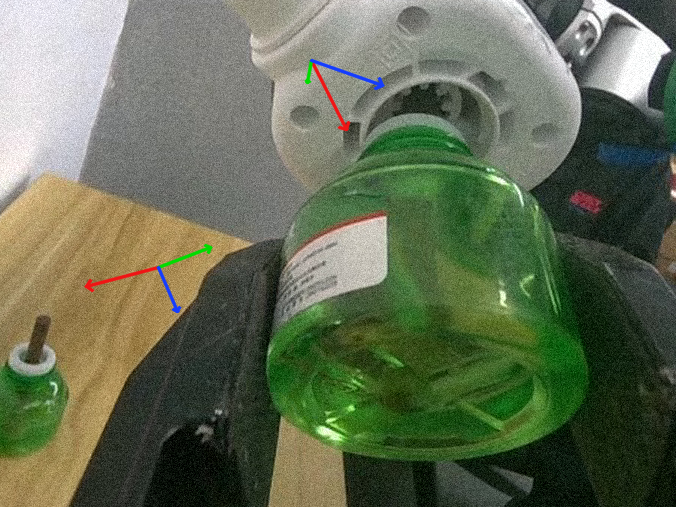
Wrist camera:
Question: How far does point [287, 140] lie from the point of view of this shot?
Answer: 11.5 centimeters.

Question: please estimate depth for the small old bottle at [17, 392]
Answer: 29.6 centimeters.

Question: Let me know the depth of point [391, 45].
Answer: 9.8 centimeters.

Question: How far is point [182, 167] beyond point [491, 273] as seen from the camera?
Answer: 63.7 centimeters.

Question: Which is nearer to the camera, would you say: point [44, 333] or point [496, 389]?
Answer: Point [496, 389].

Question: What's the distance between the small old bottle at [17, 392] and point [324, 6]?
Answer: 27.4 centimeters.

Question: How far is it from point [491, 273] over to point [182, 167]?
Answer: 67.7 centimeters.

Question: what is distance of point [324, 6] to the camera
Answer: 9.7 centimeters.

